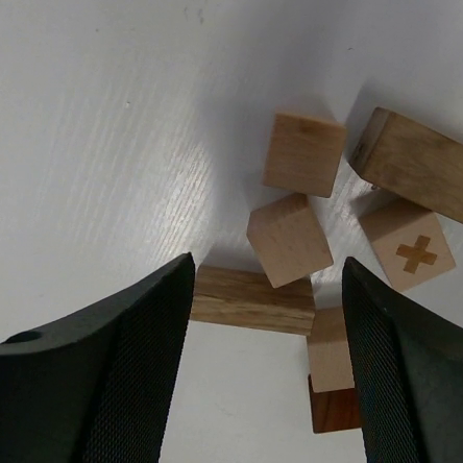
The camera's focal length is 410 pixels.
**To slide the cross-marked cube seen at [409, 242] until it touches the reddish-brown block seen at [335, 410], which way, left or right, must the cross-marked cube seen at [409, 242] be pushed as seen in the image?
[1] right
[2] left**
2

**To move the tan block seen at [327, 349] to the centre of the picture, should it be slid right or left?
[1] right
[2] left**
2

**Measuring the long block seen at [432, 167]'s sideways offset from the gripper along the camera's left-to-right axis, is it positive or negative?
[1] negative
[2] positive**
2

**If a cloth were dragged sideways across the view toward the left, which would be the final one it met, the flat plank seen at [253, 298] or the long block seen at [432, 167]?
[1] the flat plank
[2] the long block**
1

**Two claims: the cross-marked cube seen at [409, 242] is to the left of the reddish-brown block seen at [335, 410], or the cross-marked cube seen at [409, 242] is to the right of the reddish-brown block seen at [335, 410], from the camera's view. Which direction appears in the true claim: right or left?
[1] left
[2] right**
2

